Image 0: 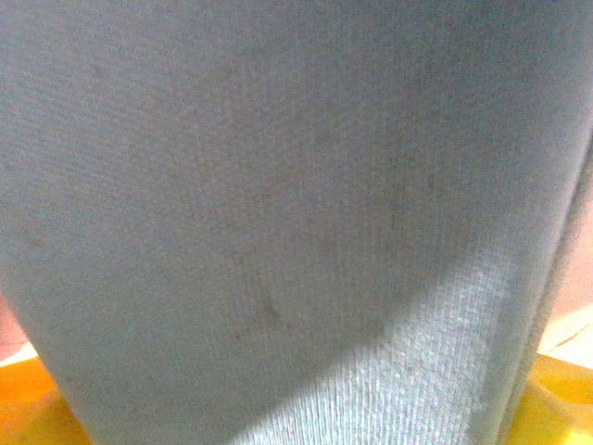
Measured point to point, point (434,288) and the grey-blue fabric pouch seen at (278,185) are 2.8 centimetres apart.
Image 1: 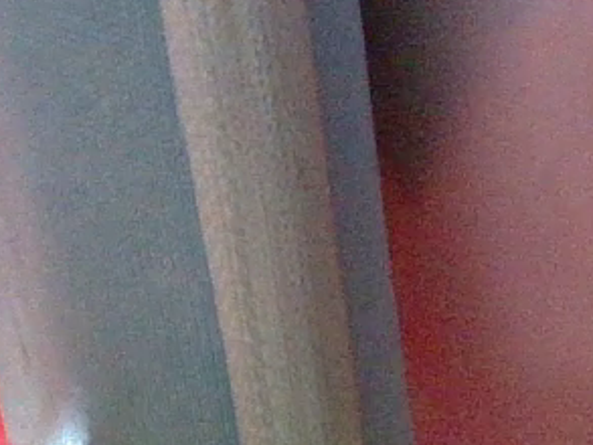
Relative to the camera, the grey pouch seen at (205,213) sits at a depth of 6.9 centimetres.
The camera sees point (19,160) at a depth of 7.7 centimetres.
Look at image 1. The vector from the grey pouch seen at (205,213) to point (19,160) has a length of 2.1 centimetres.
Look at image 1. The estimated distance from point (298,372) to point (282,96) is 2.4 centimetres.
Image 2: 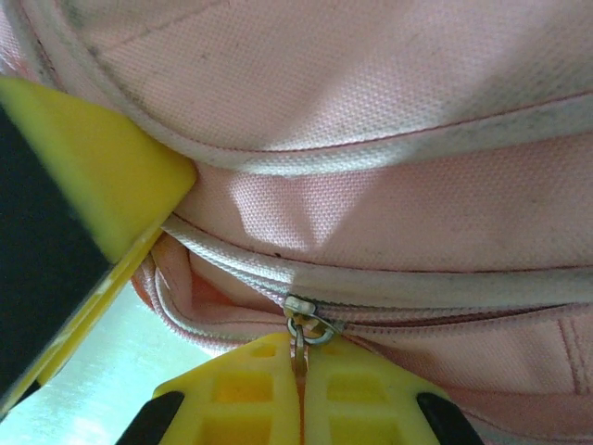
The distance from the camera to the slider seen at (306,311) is 8.1 centimetres.
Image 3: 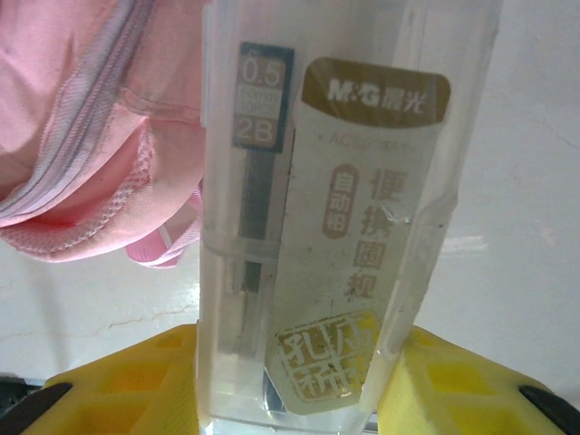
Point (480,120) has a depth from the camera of 15.7 centimetres.
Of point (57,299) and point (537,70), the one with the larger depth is point (57,299).
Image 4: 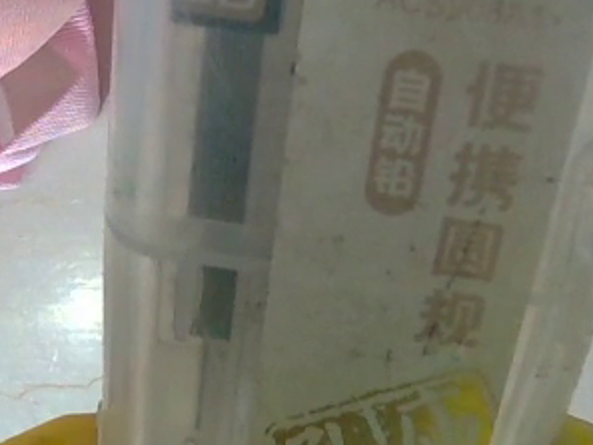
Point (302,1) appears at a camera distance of 6.3 centimetres.
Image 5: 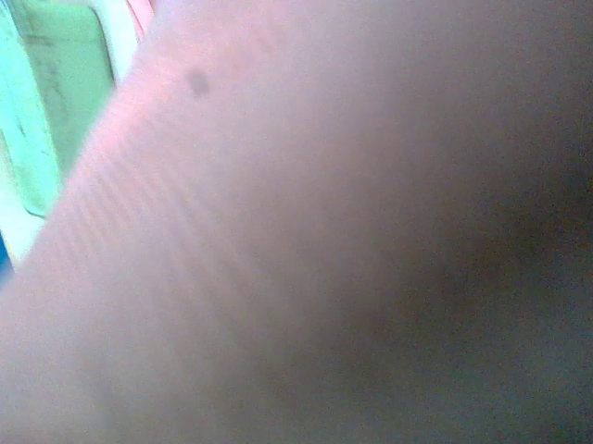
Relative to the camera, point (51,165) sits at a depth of 40.6 centimetres.
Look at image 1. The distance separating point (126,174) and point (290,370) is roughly 2.3 centimetres.
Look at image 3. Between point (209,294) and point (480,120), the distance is 14.3 centimetres.
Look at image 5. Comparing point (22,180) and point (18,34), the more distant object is point (22,180).
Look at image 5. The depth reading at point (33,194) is 49.7 centimetres.
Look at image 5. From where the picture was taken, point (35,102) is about 39.1 centimetres away.
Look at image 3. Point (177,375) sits 6.9 centimetres from the camera.
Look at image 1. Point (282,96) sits 6.8 centimetres from the camera.
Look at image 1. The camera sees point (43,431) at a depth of 8.5 centimetres.
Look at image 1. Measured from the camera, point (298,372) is 7.0 centimetres away.
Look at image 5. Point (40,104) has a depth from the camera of 38.8 centimetres.
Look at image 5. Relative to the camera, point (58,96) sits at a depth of 39.8 centimetres.
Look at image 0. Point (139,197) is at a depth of 5.3 centimetres.
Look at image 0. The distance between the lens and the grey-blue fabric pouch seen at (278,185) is 5.2 centimetres.
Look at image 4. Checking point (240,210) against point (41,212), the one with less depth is point (240,210).
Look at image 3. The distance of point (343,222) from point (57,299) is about 31.9 centimetres.
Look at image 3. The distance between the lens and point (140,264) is 24.0 centimetres.
